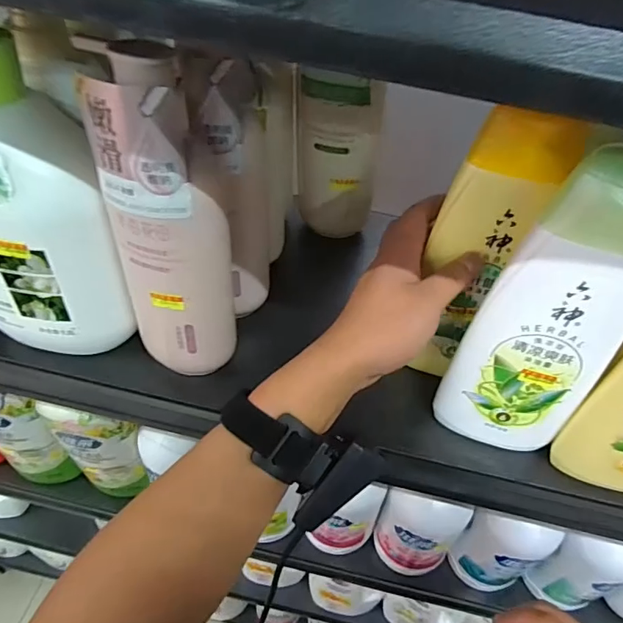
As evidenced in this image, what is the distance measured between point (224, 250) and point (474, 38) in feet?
0.66

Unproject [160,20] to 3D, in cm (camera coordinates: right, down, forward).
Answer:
(-4.9, -9.5, 16.9)

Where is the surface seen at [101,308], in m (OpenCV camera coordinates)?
(-0.150, -0.001, 0.359)

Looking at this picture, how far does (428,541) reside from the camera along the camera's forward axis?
50.5 centimetres

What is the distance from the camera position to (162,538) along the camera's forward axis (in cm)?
27.2

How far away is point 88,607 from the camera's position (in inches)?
9.83

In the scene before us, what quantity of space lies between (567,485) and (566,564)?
259 mm

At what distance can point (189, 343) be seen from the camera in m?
0.34

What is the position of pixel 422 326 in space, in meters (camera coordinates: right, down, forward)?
(0.069, 0.010, 0.293)

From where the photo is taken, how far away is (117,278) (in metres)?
0.34

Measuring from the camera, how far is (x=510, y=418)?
0.32 m

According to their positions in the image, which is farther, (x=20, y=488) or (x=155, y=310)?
(x=20, y=488)

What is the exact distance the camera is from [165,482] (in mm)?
284

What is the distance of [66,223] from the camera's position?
30.9cm

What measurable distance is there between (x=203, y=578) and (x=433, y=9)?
294 millimetres

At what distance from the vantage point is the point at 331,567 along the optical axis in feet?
1.95

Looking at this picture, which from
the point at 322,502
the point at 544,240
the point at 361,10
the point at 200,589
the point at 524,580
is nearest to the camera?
the point at 361,10

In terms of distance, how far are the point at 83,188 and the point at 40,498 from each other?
591 millimetres

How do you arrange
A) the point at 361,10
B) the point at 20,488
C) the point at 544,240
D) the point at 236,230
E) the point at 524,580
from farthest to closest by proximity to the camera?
the point at 20,488 → the point at 524,580 → the point at 236,230 → the point at 544,240 → the point at 361,10

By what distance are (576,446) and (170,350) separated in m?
0.29

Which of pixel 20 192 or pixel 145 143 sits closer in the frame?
pixel 145 143

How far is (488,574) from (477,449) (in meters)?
0.29
